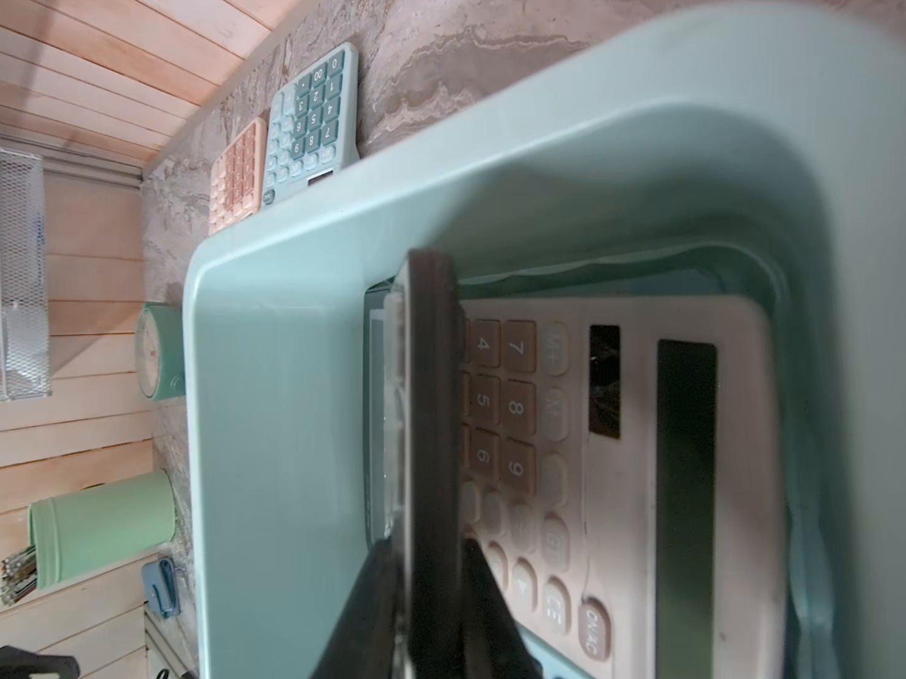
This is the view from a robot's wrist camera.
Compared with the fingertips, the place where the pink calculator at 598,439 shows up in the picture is higher.
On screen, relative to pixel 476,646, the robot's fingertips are higher.
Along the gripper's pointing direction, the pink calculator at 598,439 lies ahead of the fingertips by 1.7in.
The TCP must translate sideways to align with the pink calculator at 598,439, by 2.2in to the right.
